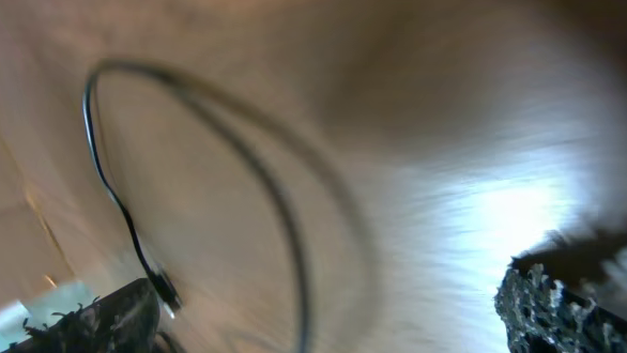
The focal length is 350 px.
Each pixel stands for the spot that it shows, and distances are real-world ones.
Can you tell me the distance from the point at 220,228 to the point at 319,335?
79 mm

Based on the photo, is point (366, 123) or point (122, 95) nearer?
point (366, 123)

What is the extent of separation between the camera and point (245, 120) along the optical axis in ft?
0.476

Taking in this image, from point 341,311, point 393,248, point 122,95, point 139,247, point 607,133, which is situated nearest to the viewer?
point 607,133

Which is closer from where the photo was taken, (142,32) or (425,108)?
(425,108)

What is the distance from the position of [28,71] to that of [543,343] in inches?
17.61

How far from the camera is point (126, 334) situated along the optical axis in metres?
0.083

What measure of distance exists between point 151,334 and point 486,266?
9.5cm

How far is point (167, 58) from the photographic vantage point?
6.57 inches

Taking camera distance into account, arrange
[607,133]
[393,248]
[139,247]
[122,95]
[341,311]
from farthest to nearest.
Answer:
[139,247], [122,95], [341,311], [393,248], [607,133]

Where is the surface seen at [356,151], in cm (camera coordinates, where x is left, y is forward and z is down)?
(-1.4, 11.3, -0.8)

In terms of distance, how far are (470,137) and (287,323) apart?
0.149 metres

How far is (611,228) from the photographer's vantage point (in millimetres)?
74

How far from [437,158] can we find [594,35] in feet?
0.139

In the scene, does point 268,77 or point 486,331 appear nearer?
point 486,331

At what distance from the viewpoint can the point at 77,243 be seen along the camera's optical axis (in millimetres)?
544

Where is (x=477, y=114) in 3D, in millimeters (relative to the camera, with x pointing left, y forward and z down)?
(-40, 84, -15)

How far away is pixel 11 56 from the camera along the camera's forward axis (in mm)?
361

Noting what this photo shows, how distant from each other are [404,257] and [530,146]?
5.5cm

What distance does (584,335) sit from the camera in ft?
0.213

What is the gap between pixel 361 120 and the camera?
0.107m

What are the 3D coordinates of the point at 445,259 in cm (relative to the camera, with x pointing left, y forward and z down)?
(-4.1, 10.6, 2.6)

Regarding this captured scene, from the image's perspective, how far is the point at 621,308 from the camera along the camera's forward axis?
0.079 m
